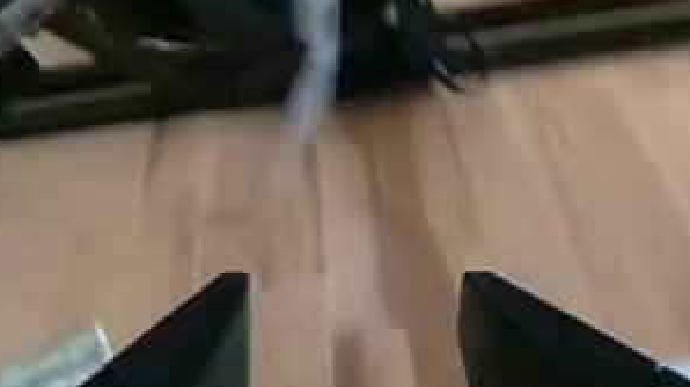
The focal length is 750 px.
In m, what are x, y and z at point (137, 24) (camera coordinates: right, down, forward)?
(-0.069, -0.056, 0.242)

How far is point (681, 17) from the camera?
0.599 metres

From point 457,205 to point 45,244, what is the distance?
11.28 inches

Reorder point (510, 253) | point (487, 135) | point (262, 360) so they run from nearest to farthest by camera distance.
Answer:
1. point (262, 360)
2. point (510, 253)
3. point (487, 135)

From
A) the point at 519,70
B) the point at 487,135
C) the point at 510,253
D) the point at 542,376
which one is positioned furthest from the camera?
the point at 519,70

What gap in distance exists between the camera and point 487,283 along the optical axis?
0.103 m

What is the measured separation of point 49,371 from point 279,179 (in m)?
0.199

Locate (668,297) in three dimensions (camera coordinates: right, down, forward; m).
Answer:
(0.181, 0.058, 0.437)

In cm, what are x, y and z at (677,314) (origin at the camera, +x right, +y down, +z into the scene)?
(18.3, 6.6, 42.9)

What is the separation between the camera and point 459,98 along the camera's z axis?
1.894 ft

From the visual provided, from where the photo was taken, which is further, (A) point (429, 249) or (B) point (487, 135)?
(B) point (487, 135)

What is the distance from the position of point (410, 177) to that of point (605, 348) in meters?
0.443

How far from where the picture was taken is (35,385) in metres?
0.434

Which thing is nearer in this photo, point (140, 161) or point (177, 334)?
point (177, 334)

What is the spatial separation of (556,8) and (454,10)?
0.083m

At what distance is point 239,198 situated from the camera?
52.7 cm

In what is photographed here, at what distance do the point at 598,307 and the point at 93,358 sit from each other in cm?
29.6

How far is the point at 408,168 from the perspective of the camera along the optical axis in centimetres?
53.2

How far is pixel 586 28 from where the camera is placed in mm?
604

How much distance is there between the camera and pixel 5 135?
23.82 inches

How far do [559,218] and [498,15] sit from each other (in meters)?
0.219

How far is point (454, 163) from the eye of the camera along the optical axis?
20.79 inches

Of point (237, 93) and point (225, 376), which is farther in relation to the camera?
point (237, 93)
